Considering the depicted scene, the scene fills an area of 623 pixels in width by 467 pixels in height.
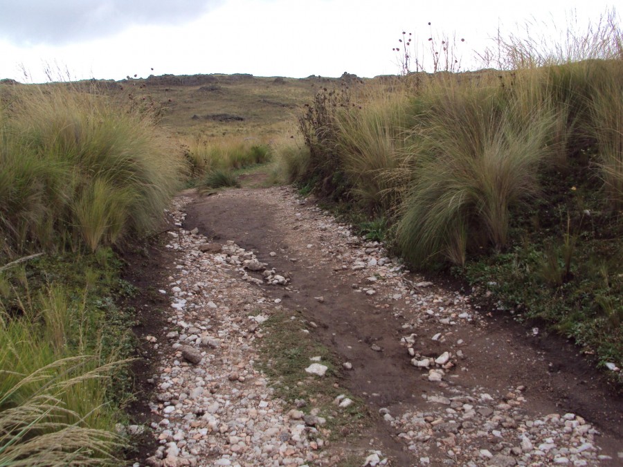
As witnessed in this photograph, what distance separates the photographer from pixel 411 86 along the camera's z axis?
704 cm

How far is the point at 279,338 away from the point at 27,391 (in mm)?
1703

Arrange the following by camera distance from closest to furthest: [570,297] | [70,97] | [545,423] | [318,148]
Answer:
[545,423], [570,297], [70,97], [318,148]

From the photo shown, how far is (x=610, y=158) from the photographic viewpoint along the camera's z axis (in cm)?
402

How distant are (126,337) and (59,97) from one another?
349cm

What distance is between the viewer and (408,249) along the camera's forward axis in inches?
185

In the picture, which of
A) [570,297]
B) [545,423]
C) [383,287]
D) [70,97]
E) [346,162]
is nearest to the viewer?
[545,423]

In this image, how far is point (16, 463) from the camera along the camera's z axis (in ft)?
5.48

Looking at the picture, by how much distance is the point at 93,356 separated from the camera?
242 cm

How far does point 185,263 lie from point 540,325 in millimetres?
3328

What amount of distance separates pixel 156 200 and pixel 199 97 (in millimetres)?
50497

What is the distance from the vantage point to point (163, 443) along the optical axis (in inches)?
98.3

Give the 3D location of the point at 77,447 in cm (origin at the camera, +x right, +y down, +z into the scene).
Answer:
(-97, 89, 206)

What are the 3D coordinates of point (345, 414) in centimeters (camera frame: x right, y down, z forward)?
(19, 100, 276)

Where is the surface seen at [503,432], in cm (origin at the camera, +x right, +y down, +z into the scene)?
(100, 103, 258)

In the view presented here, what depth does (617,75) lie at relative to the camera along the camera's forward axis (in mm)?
4758

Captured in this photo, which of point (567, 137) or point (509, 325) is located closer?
point (509, 325)

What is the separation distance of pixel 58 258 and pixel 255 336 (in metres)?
1.70

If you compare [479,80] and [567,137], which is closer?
[567,137]

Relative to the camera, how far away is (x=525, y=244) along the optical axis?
4.00 m

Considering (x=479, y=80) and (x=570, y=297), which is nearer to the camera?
(x=570, y=297)

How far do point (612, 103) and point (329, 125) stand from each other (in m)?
4.07

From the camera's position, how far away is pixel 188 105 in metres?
48.1
